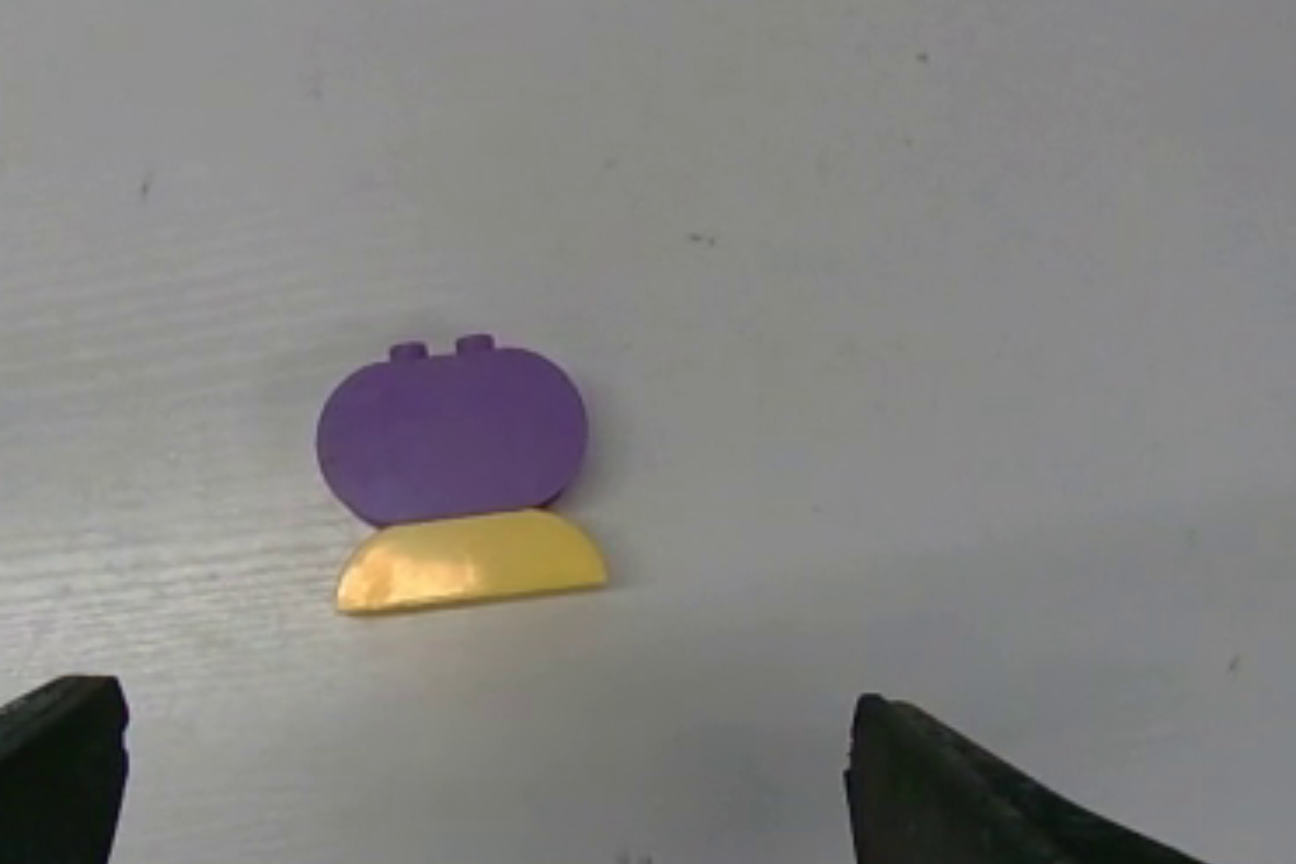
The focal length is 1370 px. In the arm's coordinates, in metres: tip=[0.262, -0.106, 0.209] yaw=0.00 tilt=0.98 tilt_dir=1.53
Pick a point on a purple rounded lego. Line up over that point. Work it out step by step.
Purple rounded lego: at (430, 433)
Where the gripper would land: (464, 704)
Gap right in the picture: about -0.009 m
Gap up in the picture: about 0.063 m
Picture right, in the arm's axes = (cos(yaw), sin(yaw)) = (cos(0.00), sin(0.00)) = (1.000, 0.000)
Picture up, in the arm's axes = (-sin(yaw), cos(yaw)) = (0.000, 1.000)
Move = gap right * picture right + gap up * picture up = -0.009 * (1.000, 0.000) + 0.063 * (0.000, 1.000) = (-0.009, 0.063) m
Target = tip + move = (0.262, -0.106) + (-0.009, 0.063) = (0.253, -0.043) m
Distance to move = sqrt((-0.009)^2 + 0.063^2) = 0.064 m
Lined up already (within 0.02 m)? 0.064 >= 0.02, so no
